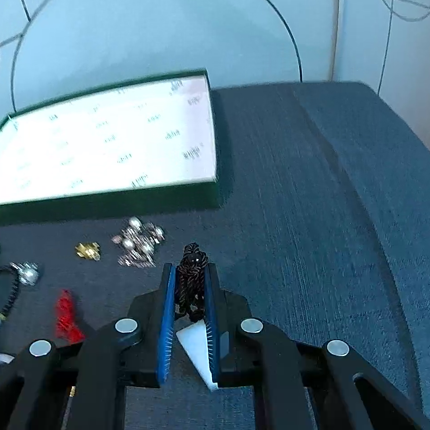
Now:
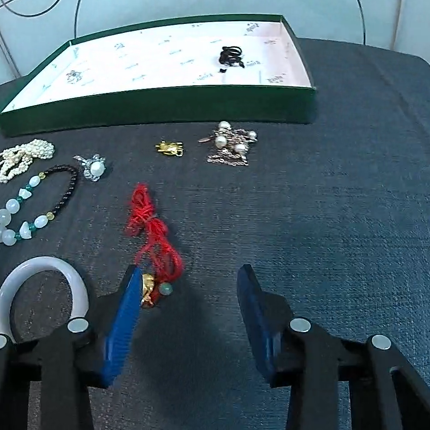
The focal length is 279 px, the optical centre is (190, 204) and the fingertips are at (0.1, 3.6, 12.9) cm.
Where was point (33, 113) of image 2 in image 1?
out of view
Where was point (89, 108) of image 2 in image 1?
[23, 209]
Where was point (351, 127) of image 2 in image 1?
[265, 202]
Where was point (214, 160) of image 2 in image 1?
[124, 262]
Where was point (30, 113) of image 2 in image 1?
out of view
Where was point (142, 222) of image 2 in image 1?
[65, 330]
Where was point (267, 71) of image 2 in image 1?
[185, 142]
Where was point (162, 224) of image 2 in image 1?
[79, 332]
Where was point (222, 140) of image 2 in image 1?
[129, 244]
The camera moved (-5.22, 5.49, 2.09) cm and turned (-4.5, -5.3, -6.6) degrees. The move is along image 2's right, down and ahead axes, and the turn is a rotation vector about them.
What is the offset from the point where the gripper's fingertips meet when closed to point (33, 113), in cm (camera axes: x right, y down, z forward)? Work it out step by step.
In image 1: out of view, so can't triangulate
Depth ≈ 23.7 cm
Right of the camera ≈ -15.7 cm
Down from the camera ≈ -9.1 cm
Offset = (right, down, depth) − fingertips = (-15.7, -9.1, 23.7) − (0.1, 3.6, 12.9) = (-15.8, -12.7, 10.8) cm
Between the fingers? no
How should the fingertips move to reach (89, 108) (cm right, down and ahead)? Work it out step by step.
In image 1: (23, 209)
Lens distortion: too large to triangulate
Depth ≈ 22.6 cm
Right of the camera ≈ -9.0 cm
Down from the camera ≈ -8.6 cm
Offset = (right, down, depth) − fingertips = (-9.0, -8.6, 22.6) − (0.1, 3.6, 12.9) = (-9.1, -12.2, 9.7) cm
Between the fingers? no
